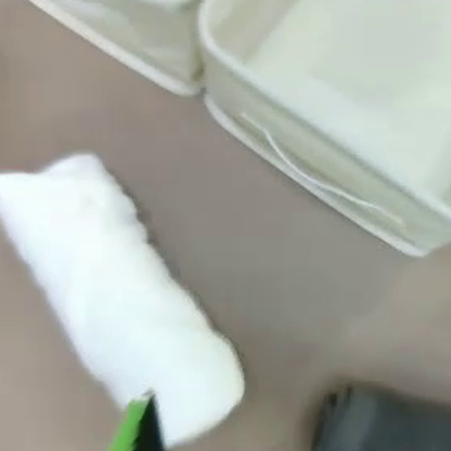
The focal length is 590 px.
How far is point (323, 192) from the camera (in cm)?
44.5
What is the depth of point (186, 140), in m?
0.448
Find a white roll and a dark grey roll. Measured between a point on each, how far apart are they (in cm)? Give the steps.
White roll: at (116, 292), depth ≈ 36.4 cm
Dark grey roll: at (415, 446), depth ≈ 38.8 cm
Difference across the image ≈ 22.4 cm
Depth difference = 38.8 - 36.4 = 2.4 cm
Total distance = √(difference across the image² + depth difference²) = √(22.4² + 2.4²) = 22.5 cm
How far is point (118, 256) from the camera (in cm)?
36.8
